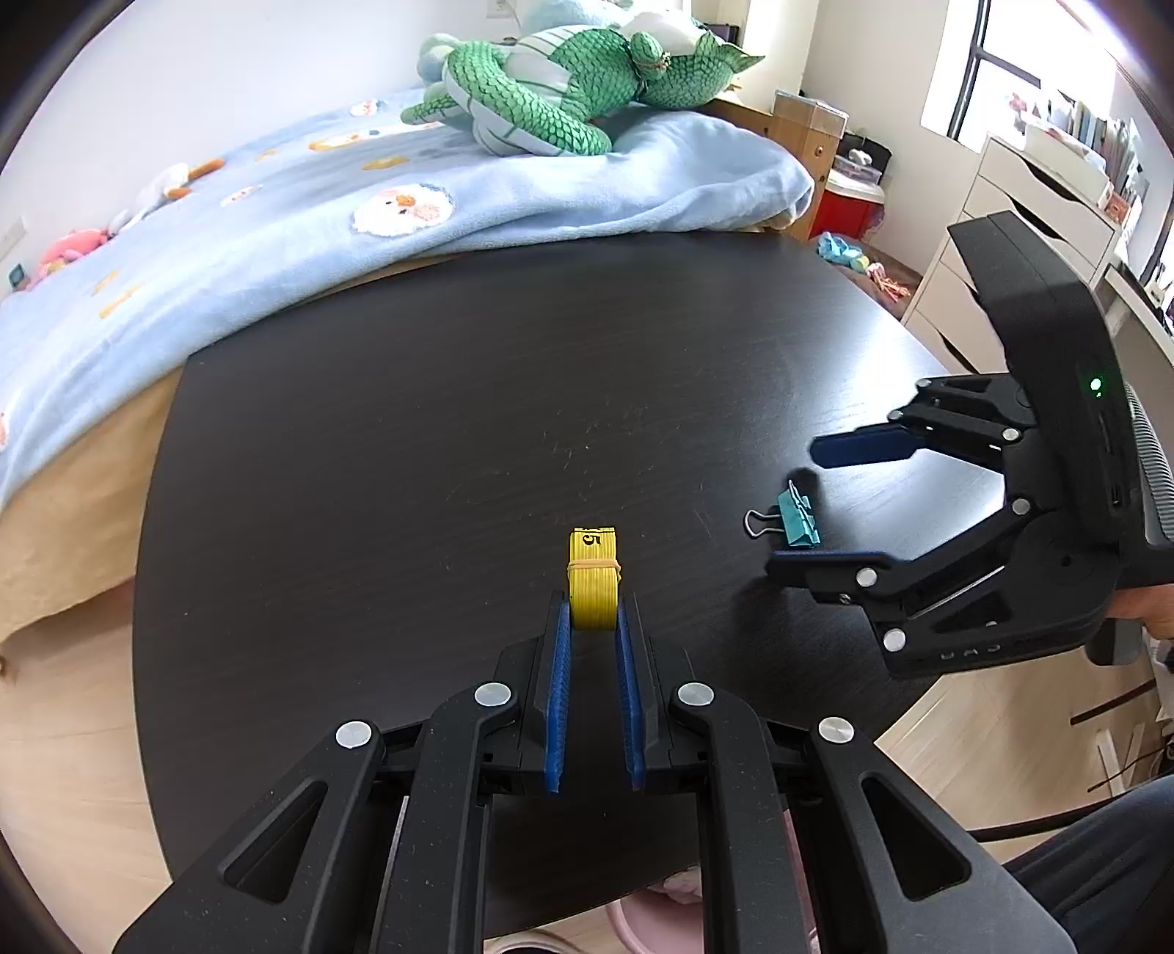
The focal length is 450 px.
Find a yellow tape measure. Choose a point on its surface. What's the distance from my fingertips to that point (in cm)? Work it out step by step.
Where the fingertips would meet: pixel (592, 615), depth ≈ 13.1 cm
Yellow tape measure: pixel (593, 571), depth ≈ 11.6 cm
Ahead = object depth − fingertip depth = 11.6 − 13.1 = -1.5 cm
Right of the fingertips ≈ 0.0 cm
Down from the fingertips ≈ -1.6 cm
Distance = √(ahead² + right² + down²) = √((-1.5)² + 0.0² + (-1.6)²) = 2.2 cm
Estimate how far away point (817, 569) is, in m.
0.152
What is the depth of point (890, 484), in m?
0.210
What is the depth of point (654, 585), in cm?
17.2
